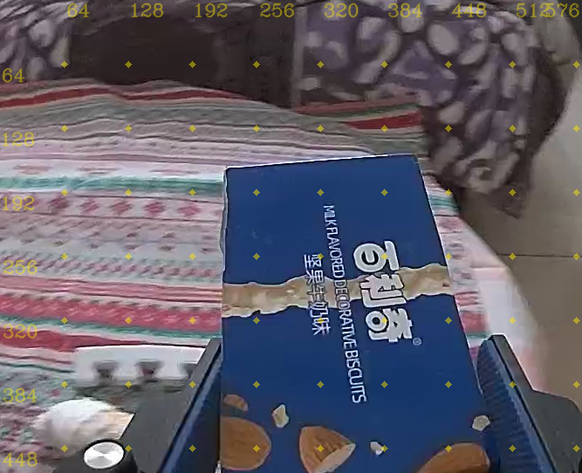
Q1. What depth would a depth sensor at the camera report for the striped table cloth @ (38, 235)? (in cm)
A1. Approximately 39.8 centimeters.

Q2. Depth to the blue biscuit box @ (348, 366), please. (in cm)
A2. Approximately 11.0 centimeters.

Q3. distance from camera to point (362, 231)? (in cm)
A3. Approximately 13.1 centimeters.

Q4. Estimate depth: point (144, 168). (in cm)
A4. Approximately 45.3 centimeters.

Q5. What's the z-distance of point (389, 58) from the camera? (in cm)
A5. Approximately 53.7 centimeters.

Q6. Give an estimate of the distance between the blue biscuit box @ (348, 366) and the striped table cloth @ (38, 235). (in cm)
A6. Approximately 36.0 centimeters.

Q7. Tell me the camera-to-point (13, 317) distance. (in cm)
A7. Approximately 34.3 centimeters.

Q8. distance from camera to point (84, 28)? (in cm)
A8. Approximately 55.9 centimeters.

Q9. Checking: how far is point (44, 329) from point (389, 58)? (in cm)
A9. Approximately 42.0 centimeters.

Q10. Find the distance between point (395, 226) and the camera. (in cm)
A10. Approximately 13.1 centimeters.

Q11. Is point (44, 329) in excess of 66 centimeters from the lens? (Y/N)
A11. N.

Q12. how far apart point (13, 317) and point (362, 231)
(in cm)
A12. Approximately 30.8 centimeters.

